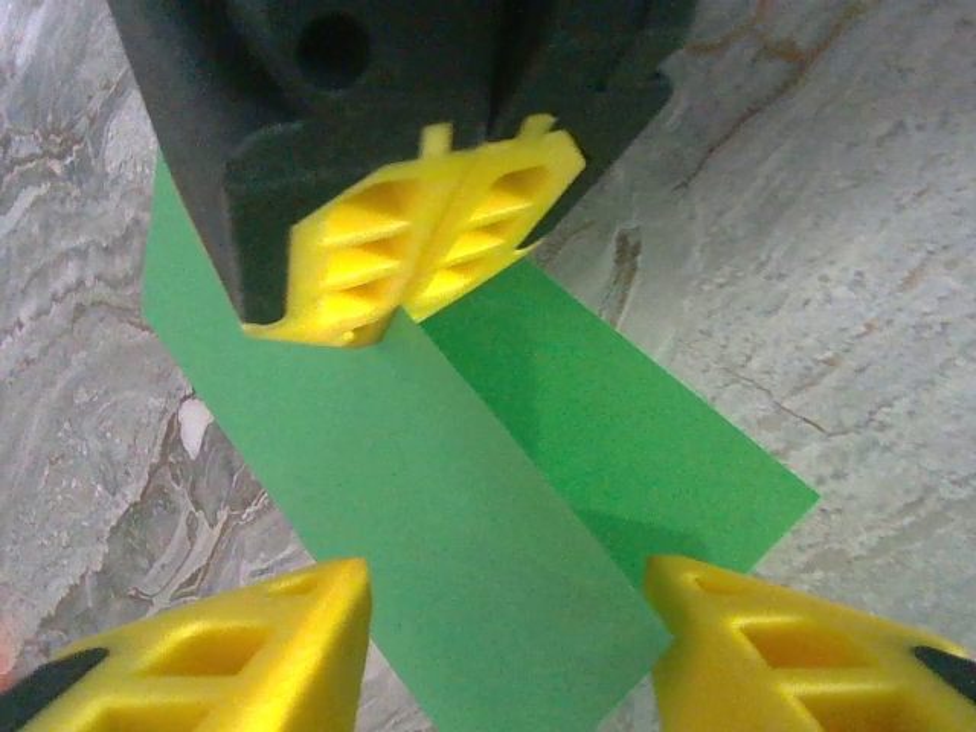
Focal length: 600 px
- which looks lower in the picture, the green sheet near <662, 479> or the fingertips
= the fingertips
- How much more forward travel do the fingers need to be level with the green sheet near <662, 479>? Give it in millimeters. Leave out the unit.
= 22
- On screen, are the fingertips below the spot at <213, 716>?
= no
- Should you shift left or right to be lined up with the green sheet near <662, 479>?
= right
